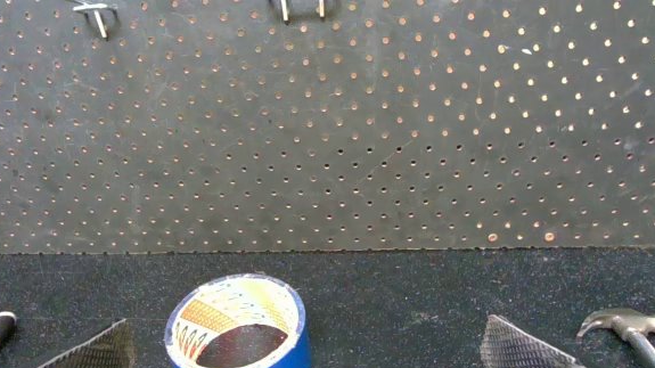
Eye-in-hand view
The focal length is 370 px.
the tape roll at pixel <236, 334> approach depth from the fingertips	13.8cm.
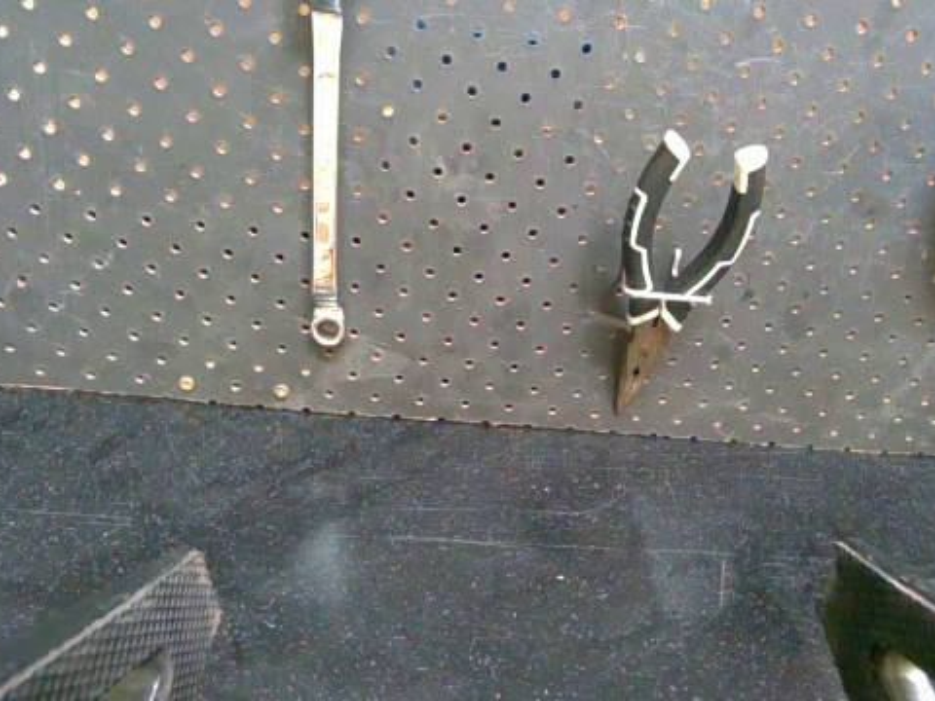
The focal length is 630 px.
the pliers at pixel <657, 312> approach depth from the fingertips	22.6cm.
